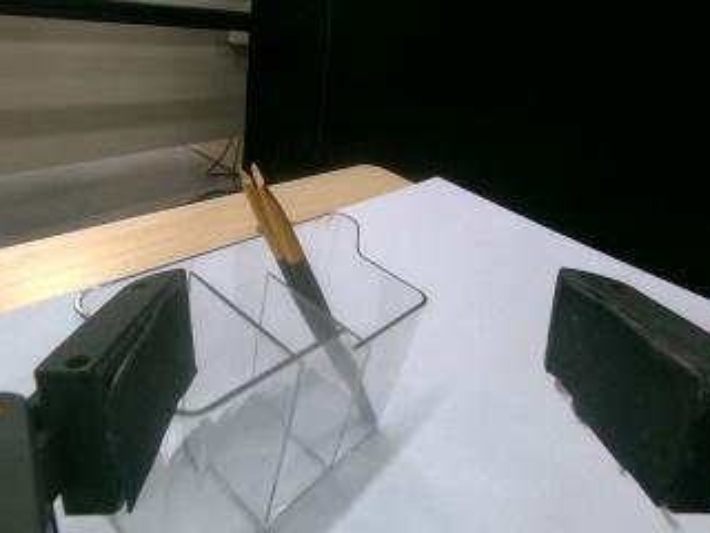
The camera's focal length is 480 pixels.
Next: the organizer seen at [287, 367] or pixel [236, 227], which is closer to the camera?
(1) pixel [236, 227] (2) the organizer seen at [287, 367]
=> 2
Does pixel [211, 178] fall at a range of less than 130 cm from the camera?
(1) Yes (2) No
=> 2
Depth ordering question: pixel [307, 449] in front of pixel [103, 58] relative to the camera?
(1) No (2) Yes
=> 2
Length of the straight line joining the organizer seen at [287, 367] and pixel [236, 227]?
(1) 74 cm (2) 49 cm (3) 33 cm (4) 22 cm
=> 3
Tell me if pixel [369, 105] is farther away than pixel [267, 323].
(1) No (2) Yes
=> 2
